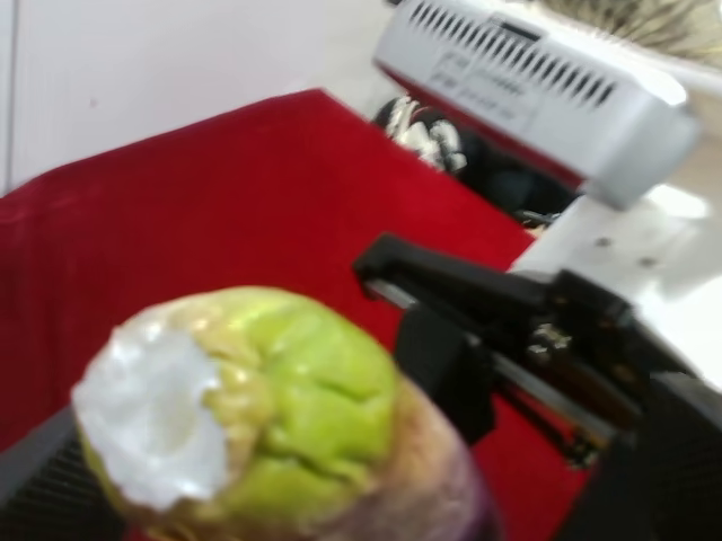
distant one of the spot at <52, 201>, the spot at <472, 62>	spot at <52, 201>
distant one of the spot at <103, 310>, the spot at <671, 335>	spot at <103, 310>
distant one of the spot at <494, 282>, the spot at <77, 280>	spot at <77, 280>
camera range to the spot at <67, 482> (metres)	0.10
